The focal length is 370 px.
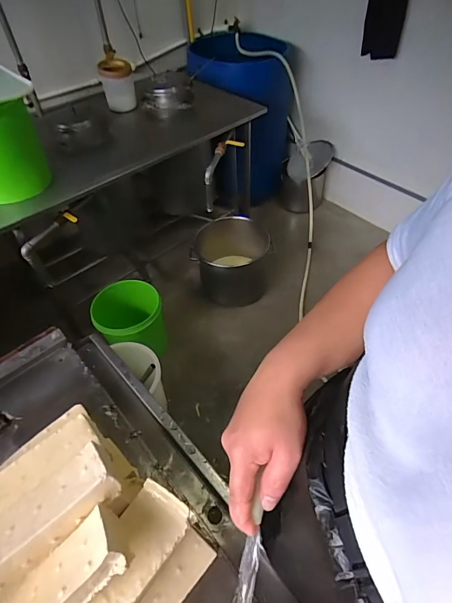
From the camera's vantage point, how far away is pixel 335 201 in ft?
7.66

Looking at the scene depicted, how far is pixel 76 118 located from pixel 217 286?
1.00 meters

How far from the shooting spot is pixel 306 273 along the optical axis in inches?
78.90

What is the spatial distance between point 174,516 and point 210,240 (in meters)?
1.55

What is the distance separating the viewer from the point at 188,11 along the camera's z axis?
186.7 centimetres

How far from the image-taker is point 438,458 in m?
0.21

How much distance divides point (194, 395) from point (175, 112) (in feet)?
4.17

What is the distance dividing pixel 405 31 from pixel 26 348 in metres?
1.94

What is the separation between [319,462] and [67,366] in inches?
23.58

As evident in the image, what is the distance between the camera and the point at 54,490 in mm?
509

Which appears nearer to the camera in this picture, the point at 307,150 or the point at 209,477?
the point at 209,477

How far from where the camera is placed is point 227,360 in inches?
66.76

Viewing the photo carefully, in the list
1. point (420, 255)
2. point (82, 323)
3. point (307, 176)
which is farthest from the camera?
point (307, 176)

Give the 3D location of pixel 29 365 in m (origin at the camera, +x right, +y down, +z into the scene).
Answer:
(-0.408, 0.134, 0.768)

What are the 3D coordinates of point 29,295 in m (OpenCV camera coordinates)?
(-0.932, -0.030, 1.755)

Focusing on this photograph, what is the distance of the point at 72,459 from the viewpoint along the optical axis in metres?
0.54

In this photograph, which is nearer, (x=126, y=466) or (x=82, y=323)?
(x=126, y=466)

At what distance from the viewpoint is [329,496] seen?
12.70 inches

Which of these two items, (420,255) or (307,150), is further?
(307,150)

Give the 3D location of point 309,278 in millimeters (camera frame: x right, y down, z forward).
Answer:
(450, -124, 1989)

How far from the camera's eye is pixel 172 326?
174.4cm

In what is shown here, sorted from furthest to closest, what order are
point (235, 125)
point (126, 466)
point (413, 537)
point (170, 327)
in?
point (170, 327) → point (235, 125) → point (126, 466) → point (413, 537)

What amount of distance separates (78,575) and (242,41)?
2.35m
